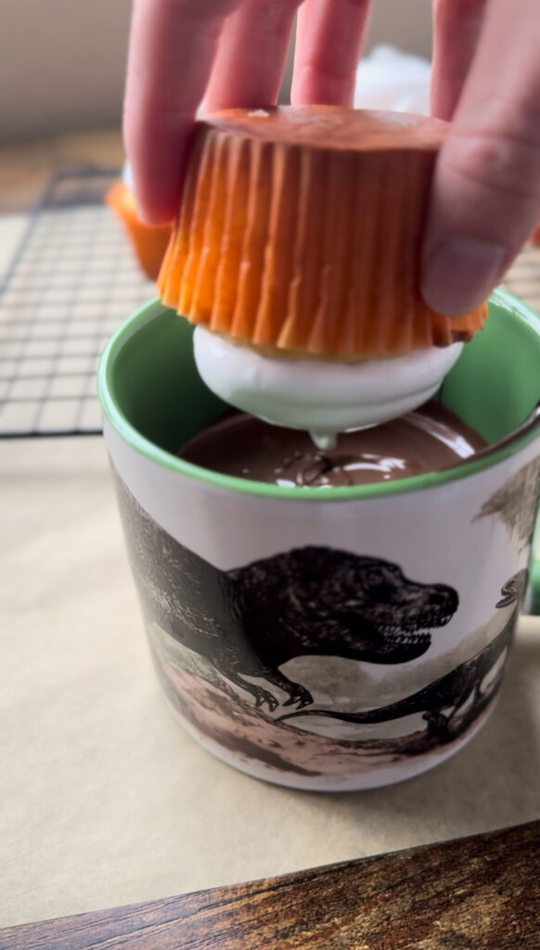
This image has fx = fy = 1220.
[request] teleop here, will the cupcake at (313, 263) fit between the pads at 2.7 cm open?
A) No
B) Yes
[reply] A) No
